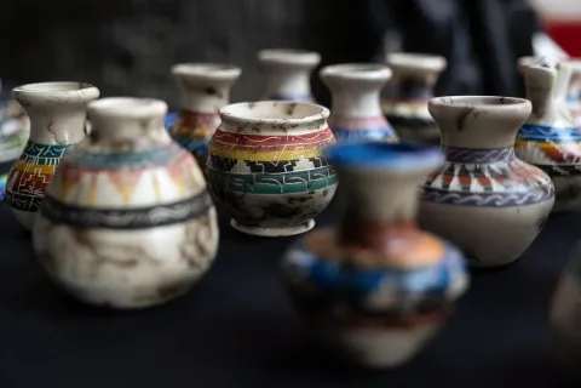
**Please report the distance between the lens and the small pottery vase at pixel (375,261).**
Approximately 0.501 m.

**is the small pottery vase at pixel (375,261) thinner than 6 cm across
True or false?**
False.

